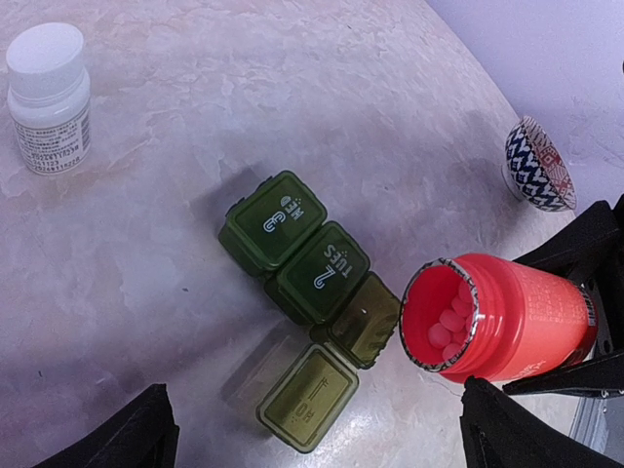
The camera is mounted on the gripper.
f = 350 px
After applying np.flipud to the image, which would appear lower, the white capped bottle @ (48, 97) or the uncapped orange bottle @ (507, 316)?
The white capped bottle
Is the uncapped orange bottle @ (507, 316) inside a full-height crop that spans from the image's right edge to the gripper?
Yes
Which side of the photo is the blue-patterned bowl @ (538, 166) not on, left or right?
Left
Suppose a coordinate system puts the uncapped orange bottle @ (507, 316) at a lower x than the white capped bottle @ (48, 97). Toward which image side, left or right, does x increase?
Left
